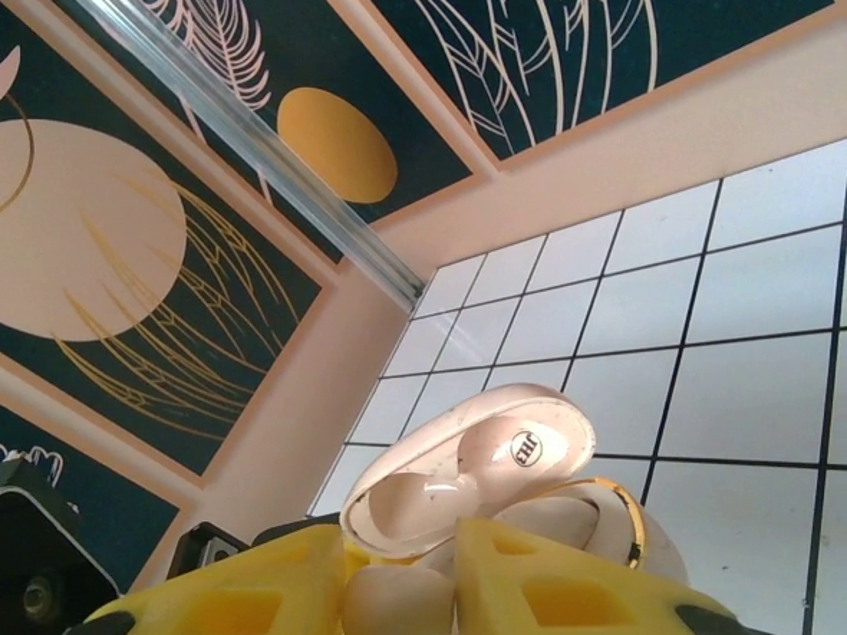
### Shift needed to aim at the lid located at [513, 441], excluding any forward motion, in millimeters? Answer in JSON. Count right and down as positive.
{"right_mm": 21, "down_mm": -10}

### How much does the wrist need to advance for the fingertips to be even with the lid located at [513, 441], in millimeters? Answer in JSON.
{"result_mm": 17}

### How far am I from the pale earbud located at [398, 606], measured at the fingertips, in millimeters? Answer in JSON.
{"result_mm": 11}

